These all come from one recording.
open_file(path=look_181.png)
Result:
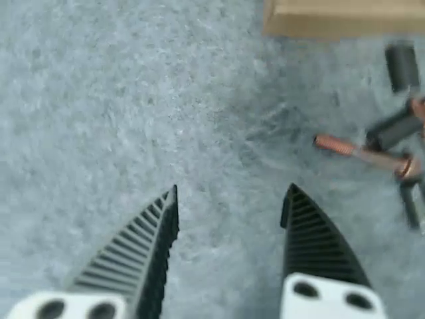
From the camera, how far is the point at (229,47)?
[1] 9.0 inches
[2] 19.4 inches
[1] 9.0 inches
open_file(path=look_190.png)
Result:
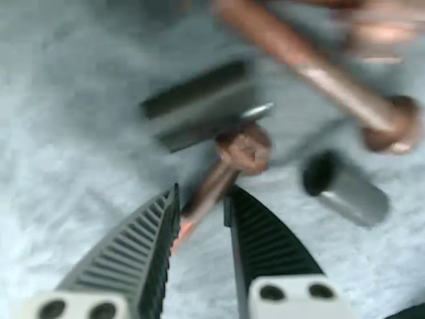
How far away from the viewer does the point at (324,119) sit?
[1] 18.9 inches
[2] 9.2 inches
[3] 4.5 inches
[3] 4.5 inches
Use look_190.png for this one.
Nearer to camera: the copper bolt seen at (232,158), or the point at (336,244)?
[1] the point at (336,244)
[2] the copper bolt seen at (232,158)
[2] the copper bolt seen at (232,158)
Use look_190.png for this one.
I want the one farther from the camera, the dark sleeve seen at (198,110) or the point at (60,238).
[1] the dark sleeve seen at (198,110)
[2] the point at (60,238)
[2] the point at (60,238)
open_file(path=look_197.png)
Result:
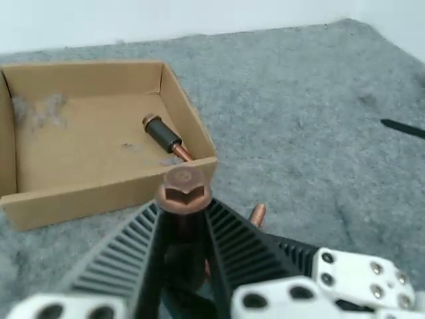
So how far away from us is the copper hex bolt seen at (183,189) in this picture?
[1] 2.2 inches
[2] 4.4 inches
[2] 4.4 inches
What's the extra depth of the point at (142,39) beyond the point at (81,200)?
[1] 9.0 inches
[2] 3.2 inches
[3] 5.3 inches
[1] 9.0 inches
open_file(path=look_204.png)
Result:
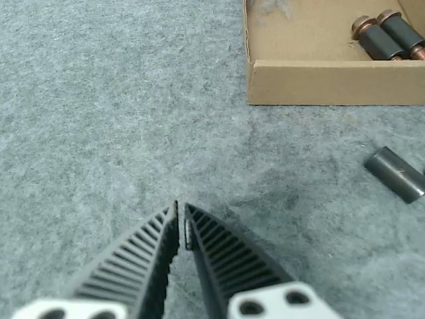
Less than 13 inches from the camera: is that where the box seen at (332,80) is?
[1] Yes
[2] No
[1] Yes
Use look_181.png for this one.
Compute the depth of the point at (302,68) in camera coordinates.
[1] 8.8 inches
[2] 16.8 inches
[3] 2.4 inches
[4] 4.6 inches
[1] 8.8 inches
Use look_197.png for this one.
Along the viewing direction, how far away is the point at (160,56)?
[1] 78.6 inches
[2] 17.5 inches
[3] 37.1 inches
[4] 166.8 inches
[2] 17.5 inches
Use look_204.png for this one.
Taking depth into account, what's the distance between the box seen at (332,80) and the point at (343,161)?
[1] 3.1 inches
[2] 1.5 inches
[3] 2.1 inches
[3] 2.1 inches
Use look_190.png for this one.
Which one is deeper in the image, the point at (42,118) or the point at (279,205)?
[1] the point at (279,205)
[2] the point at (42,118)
[1] the point at (279,205)
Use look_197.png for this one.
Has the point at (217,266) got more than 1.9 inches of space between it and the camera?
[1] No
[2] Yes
[2] Yes
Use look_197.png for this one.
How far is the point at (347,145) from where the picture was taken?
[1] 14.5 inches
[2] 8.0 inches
[1] 14.5 inches
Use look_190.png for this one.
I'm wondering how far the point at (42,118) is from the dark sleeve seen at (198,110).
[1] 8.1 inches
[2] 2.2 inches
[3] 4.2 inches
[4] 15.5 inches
[2] 2.2 inches
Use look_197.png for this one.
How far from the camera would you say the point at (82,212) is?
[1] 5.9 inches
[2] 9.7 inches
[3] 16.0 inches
[2] 9.7 inches
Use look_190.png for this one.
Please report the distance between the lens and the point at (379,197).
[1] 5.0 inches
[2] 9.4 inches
[1] 5.0 inches
